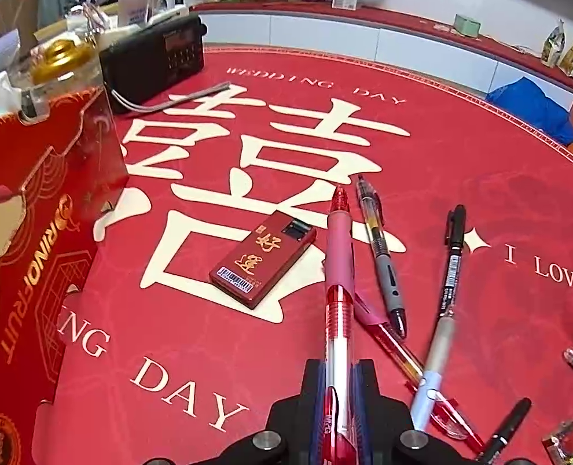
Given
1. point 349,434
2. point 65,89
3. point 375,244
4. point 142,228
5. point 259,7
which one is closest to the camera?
point 349,434

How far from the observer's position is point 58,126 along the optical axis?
24.7 cm

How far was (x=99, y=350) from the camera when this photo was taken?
0.596 ft

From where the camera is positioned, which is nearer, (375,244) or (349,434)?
(349,434)

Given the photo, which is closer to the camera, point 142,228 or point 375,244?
point 375,244

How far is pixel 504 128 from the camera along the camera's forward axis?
376 millimetres

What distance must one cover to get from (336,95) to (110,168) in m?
0.271

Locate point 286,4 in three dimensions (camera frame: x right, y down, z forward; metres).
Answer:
(-0.045, -1.169, 1.547)

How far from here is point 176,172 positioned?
0.296 metres

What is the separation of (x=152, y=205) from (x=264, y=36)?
1709 mm

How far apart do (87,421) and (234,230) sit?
6.11 inches

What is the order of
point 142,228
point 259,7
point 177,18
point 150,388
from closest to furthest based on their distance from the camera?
point 150,388 < point 142,228 < point 177,18 < point 259,7

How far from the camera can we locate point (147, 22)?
1.277 ft

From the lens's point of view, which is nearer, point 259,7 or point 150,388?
point 150,388

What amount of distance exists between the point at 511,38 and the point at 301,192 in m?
1.804

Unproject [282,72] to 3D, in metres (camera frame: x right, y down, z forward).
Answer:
(-0.011, -0.225, 0.462)

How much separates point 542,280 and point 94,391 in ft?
1.001

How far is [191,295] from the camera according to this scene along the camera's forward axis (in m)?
0.208

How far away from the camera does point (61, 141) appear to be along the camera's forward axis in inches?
10.13

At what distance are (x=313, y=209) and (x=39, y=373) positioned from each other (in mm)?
212

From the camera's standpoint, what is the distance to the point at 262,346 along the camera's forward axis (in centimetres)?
18.4

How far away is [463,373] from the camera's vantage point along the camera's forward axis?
6.55 inches

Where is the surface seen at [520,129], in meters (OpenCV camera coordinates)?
(0.298, -0.148, 0.383)
